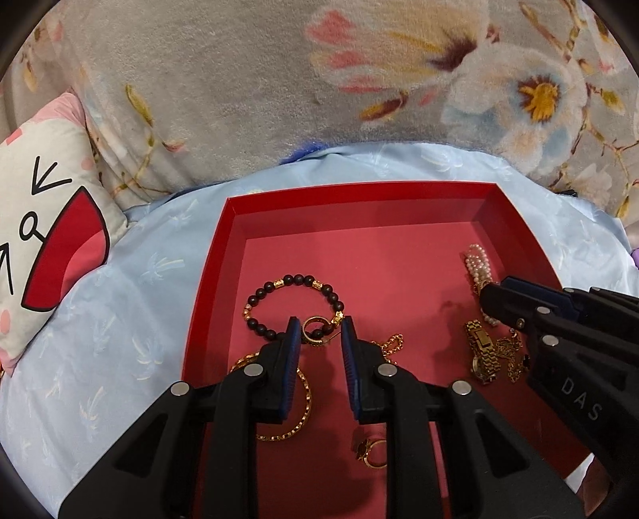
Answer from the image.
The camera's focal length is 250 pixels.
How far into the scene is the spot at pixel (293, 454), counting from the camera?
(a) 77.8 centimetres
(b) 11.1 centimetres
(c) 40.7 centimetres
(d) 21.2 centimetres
b
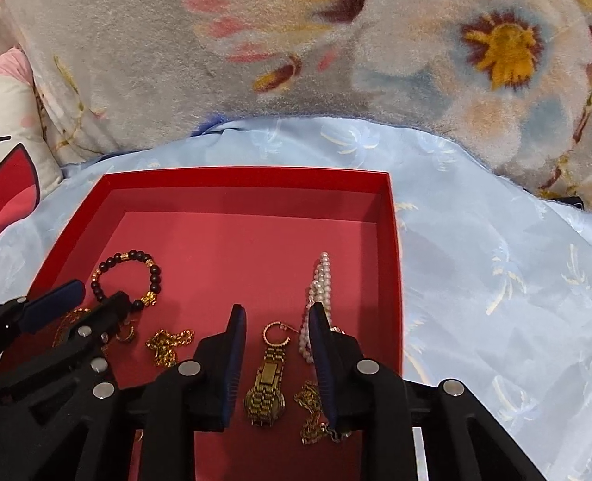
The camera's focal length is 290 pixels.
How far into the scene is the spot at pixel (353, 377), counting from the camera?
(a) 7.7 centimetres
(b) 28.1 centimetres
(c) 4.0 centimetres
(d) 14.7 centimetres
a
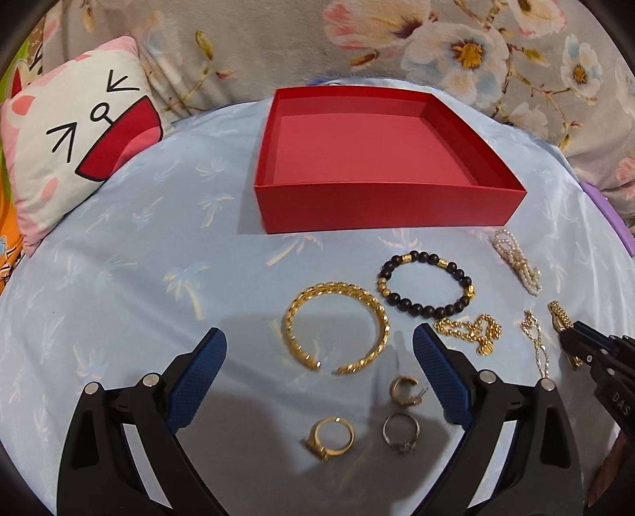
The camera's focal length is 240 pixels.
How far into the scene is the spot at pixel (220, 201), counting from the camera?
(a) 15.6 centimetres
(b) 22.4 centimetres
b
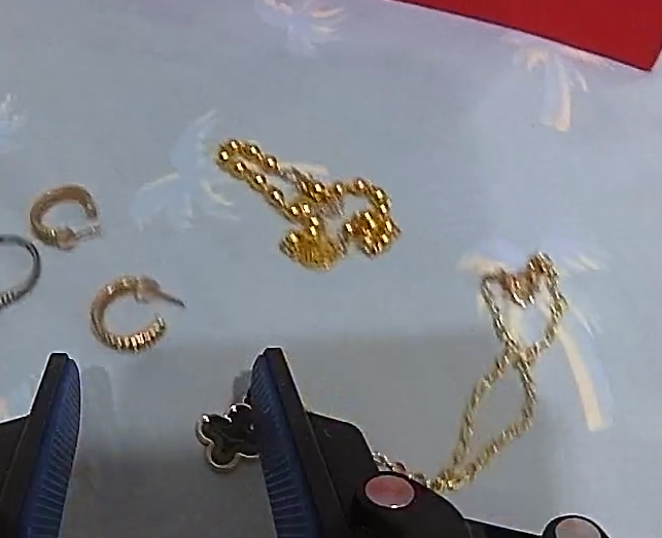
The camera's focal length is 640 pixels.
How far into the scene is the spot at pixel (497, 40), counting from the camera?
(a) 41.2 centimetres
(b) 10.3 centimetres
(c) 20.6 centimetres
c
